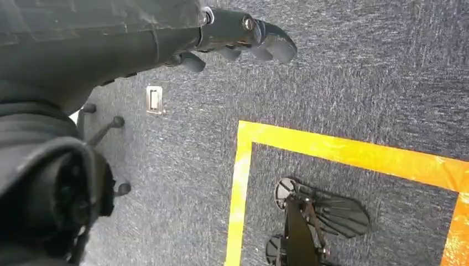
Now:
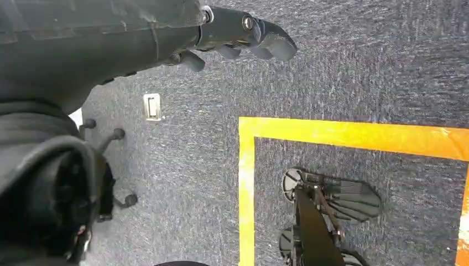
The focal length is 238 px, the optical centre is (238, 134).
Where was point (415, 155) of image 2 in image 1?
[407, 179]
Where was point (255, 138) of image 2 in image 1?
[252, 143]
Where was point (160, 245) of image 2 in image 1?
[149, 236]
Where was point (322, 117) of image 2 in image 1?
[321, 131]
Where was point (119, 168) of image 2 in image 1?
[116, 156]
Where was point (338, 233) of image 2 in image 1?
[324, 250]
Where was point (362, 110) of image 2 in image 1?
[361, 129]
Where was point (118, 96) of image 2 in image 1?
[120, 84]
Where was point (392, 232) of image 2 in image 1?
[377, 251]
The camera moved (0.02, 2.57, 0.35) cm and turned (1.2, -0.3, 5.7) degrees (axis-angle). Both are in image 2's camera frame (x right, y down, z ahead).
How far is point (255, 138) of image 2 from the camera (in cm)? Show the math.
In image 1: (252, 143)
Lens distortion: small
With the camera's turn undone = (252, 143) rotated by (-1.2, 0.3, -5.7) degrees = (254, 146)
Shift in y = 146 - 138 = 8 px, too small to triangulate
Depth by eye ~ 68.8 cm
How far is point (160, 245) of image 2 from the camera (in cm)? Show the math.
In image 1: (149, 236)
Lens distortion: small
With the camera's turn undone = (149, 236) rotated by (-1.2, 0.3, -5.7) degrees = (160, 250)
Shift in y = 250 - 245 = 5 px, too small to triangulate
Depth by eye ~ 105.4 cm
